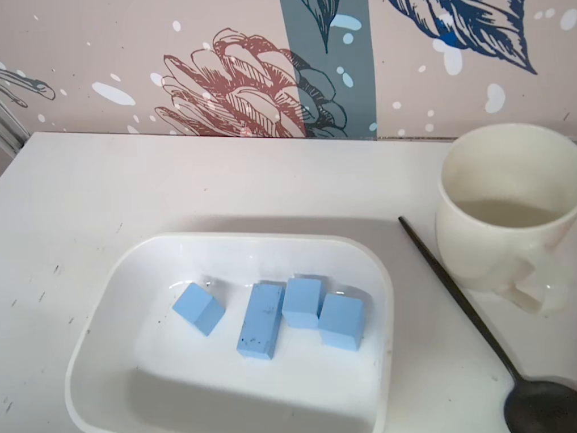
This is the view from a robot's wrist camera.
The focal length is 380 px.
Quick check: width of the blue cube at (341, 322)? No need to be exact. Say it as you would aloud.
thirty-four millimetres
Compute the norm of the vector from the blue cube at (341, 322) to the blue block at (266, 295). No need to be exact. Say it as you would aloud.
seventy-six millimetres
